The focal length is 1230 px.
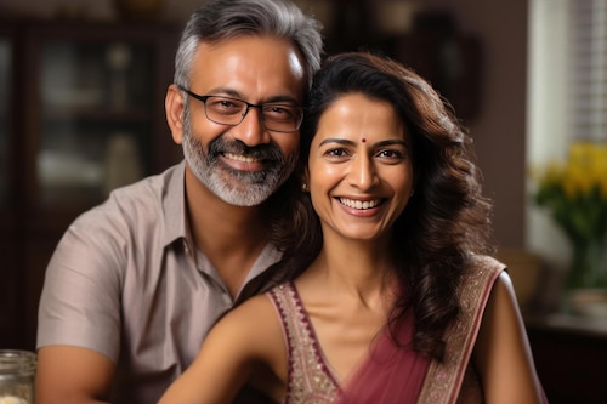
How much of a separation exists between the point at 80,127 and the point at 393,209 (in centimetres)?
365

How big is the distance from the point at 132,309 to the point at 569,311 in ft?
8.58

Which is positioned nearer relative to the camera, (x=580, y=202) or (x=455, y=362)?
(x=455, y=362)

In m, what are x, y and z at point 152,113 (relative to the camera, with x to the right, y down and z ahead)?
(-0.67, -0.40, 5.51)

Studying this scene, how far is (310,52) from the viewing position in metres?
2.21

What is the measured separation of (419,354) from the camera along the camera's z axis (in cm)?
204

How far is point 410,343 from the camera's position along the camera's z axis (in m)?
2.04

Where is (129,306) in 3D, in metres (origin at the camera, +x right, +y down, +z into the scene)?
(-0.32, 0.19, 2.25)

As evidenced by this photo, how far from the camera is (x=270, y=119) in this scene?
6.87 feet

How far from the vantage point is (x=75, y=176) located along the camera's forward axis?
17.7ft

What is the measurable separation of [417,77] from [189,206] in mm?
536

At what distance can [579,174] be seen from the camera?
15.4 feet

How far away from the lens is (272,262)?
2.26 metres

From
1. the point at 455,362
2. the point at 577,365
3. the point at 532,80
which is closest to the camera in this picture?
the point at 455,362

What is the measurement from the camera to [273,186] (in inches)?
83.8

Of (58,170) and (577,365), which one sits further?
(58,170)

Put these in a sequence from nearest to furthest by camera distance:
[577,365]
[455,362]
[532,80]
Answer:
[455,362] → [577,365] → [532,80]

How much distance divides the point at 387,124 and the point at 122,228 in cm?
57

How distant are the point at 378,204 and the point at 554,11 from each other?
320 cm

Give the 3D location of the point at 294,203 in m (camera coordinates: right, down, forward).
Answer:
(-0.02, 0.00, 2.20)

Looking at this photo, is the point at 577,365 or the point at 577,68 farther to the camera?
the point at 577,68

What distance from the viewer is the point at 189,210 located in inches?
92.2

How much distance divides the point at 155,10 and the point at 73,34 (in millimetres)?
373
